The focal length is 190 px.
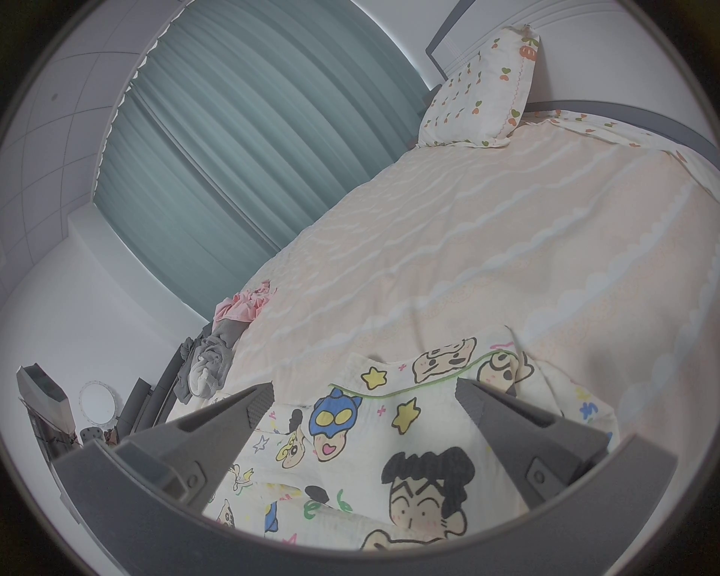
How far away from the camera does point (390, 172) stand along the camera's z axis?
2.533 feet

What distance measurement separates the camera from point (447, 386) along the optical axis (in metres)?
0.106

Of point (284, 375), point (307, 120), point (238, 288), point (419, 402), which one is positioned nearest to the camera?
point (419, 402)

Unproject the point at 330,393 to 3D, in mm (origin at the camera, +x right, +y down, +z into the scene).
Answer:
(-24, 88, 151)

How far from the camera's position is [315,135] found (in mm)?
1110

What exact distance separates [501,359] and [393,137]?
5.087 feet

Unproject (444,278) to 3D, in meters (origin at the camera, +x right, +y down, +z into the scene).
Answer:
(0.087, -0.010, 0.190)

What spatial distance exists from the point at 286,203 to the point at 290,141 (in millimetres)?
470

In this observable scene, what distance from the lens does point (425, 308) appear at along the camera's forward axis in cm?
18.2

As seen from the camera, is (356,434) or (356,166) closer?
(356,434)

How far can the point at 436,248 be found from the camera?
22.9cm

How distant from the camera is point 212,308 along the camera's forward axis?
2048mm

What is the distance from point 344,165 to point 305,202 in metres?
0.407

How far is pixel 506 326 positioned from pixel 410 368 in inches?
3.03

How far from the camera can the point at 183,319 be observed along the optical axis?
75.27 inches

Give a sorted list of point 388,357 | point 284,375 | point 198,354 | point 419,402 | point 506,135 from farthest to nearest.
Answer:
1. point 198,354
2. point 506,135
3. point 284,375
4. point 388,357
5. point 419,402

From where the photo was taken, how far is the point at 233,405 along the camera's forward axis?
0.061m

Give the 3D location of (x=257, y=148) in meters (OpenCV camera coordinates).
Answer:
(-0.752, -1.024, 1.129)

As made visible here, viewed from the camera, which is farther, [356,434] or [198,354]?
[198,354]

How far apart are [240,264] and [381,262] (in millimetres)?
1875

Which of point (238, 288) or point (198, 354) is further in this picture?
point (238, 288)

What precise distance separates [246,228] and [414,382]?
70.89 inches

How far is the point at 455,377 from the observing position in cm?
10.6
